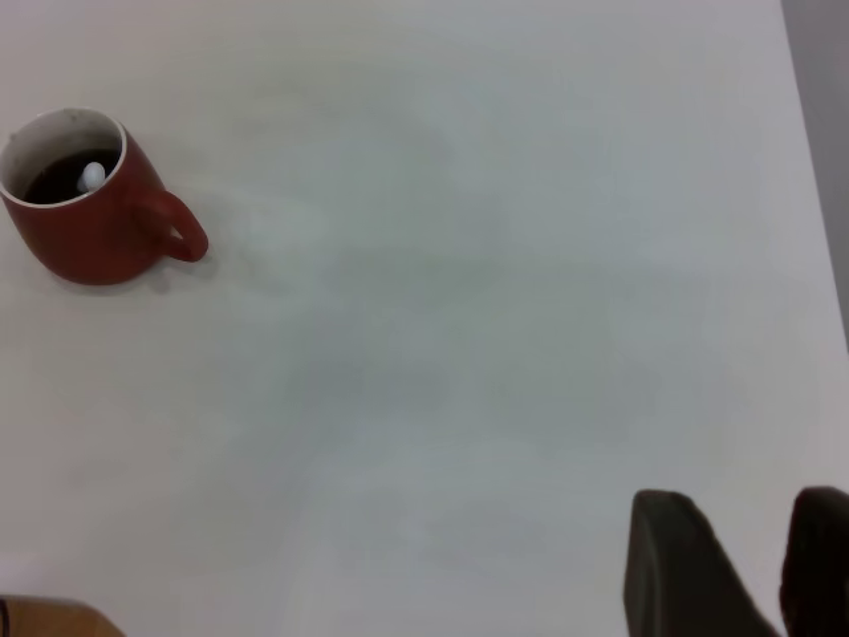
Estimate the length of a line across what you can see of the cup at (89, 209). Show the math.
Real size ≈ 9.8 cm
Opposite edges: (33, 254), (150, 162)
Apparent size = √((150 − 33)² + (254 − 162)²) = 149 px
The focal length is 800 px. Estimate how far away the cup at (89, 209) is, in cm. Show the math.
Depth = focal length × real size / apparent size = 800 × 9.8 / 149 = 52.6 cm
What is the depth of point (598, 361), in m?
0.530
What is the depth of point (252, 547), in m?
0.470
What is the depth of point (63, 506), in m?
0.482
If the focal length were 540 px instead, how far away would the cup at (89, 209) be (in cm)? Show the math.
Depth = focal length × real size / apparent size = 540 × 9.8 / 149 = 35.5 cm
